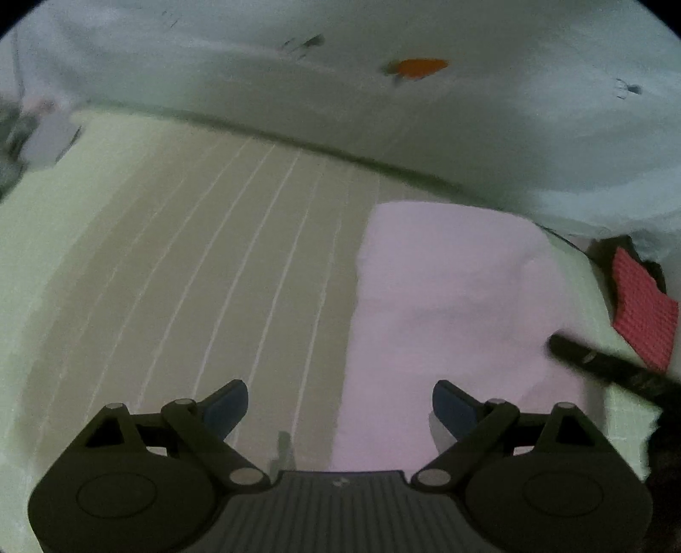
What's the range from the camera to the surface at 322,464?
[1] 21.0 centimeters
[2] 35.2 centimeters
1
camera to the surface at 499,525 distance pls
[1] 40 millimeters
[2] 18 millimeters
1
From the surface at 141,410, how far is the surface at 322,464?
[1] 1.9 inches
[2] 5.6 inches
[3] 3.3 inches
2
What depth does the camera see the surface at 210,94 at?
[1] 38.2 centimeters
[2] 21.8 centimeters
1
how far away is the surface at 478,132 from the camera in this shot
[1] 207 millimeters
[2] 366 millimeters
2
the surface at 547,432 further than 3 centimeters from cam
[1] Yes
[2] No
1
